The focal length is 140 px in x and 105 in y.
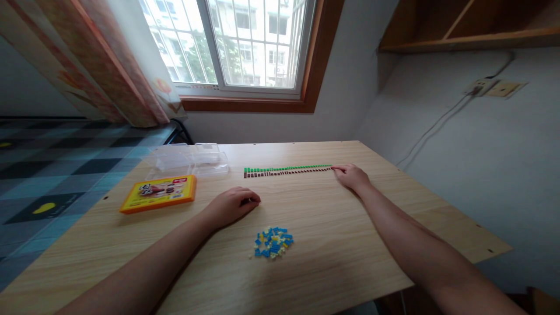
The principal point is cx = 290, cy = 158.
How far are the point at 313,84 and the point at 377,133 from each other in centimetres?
70.6

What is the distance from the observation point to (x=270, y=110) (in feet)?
3.594

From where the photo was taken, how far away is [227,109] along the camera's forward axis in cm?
101.0

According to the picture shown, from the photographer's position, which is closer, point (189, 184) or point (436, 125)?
point (189, 184)

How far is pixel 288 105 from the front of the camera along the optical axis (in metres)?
1.078

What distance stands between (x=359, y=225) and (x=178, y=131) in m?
1.195

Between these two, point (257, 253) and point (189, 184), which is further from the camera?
point (189, 184)

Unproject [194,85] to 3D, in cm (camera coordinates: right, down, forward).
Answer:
(-63.8, -64.2, 93.1)

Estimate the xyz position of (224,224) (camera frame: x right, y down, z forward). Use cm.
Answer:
(-13.2, 17.9, 28.2)

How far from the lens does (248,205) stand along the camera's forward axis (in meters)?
0.327

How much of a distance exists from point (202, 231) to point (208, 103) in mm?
1011

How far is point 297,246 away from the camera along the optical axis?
280mm

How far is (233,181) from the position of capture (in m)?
0.420

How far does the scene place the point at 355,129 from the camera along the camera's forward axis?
1256mm

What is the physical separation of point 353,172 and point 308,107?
91.6 centimetres

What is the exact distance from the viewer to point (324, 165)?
522 millimetres

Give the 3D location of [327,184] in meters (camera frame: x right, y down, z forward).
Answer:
(0.116, 0.109, 0.428)

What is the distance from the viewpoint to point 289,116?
3.849 ft

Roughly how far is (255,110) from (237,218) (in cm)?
101.8

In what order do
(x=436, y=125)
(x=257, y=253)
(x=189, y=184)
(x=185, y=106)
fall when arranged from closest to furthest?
(x=257, y=253)
(x=189, y=184)
(x=436, y=125)
(x=185, y=106)

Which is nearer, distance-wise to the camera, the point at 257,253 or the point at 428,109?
the point at 257,253

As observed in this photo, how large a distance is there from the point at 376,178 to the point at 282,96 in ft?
3.241

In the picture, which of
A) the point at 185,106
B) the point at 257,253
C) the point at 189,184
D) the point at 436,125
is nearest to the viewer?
the point at 257,253
